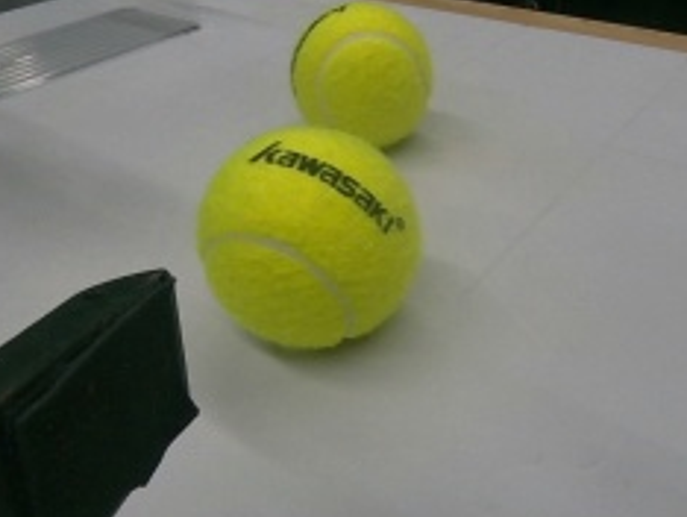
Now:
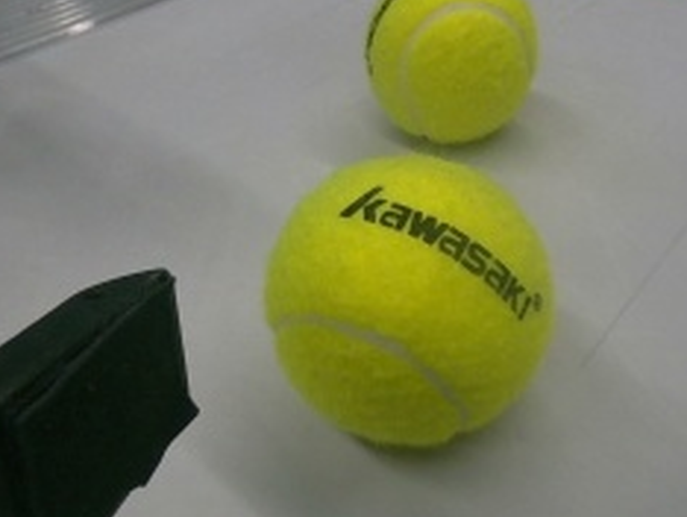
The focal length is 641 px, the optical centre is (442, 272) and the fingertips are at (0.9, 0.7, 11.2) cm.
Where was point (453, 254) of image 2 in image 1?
[330, 182]
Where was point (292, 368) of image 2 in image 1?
[215, 280]
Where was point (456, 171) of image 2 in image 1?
[338, 133]
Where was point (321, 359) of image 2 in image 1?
[236, 265]
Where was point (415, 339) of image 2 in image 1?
[303, 242]
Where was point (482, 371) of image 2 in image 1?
[356, 269]
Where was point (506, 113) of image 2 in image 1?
[407, 122]
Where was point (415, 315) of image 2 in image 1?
[302, 224]
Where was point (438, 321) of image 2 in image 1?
[320, 228]
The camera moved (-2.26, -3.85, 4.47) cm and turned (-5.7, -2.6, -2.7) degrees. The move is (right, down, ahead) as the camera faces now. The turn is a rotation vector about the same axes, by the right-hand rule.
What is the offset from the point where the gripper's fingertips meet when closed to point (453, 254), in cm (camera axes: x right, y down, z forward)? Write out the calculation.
In image 1: (330, 182)
Lens distortion: small
Corrected for the turn = (330, 182) rotated by (5.7, 2.6, 2.7) degrees = (364, 112)
Parallax in y = 112 - 254 = -142 px
Pixels from centre = 112 - 272 = -160 px
Depth = (focal length * move down - pixels from centre * move ahead) / parallax = (641 * (-3.85) - (-160) * 4.47) / (-142) = (-2467.85 - (-715.2)) / (-142) = -1752.65 / (-142) = 12.3 cm
Right of the camera = (x - centre x) * depth / focal length = (453 - 442) * 12.3 / 641 = 0.2 cm
Down from the camera = (y - centre y) * depth / focal length = (254 - 272) * 12.3 / 641 = -0.3 cm
From the fingertips = (right, down, depth) - fingertips = (0.2, -0.3, 12.3) - (0.9, 0.7, 11.2) = (-0.7, -1.0, 1.1) cm
Is that point where the fingertips would close? maybe
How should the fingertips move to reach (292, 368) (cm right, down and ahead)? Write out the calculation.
In image 1: (215, 280)
Lens distortion: small
Corrected for the turn = (215, 280) rotated by (5.7, 2.6, 2.7) degrees = (248, 207)
Parallax in y = 207 - 368 = -161 px
Pixels from centre = 207 - 272 = -65 px
Depth = (focal length * move down - pixels from centre * move ahead) / parallax = (641 * (-3.85) - (-65) * 4.47) / (-161) = (-2467.85 - (-290.55)) / (-161) = -2177.3 / (-161) = 13.5 cm
Right of the camera = (x - centre x) * depth / focal length = (292 - 442) * 13.5 / 641 = -3.2 cm
Down from the camera = (y - centre y) * depth / focal length = (368 - 272) * 13.5 / 641 = 2.0 cm
From the fingertips = (right, down, depth) - fingertips = (-3.2, 2.0, 13.5) - (0.9, 0.7, 11.2) = (-4.1, 1.3, 2.3) cm
Is that point where the fingertips would close? no
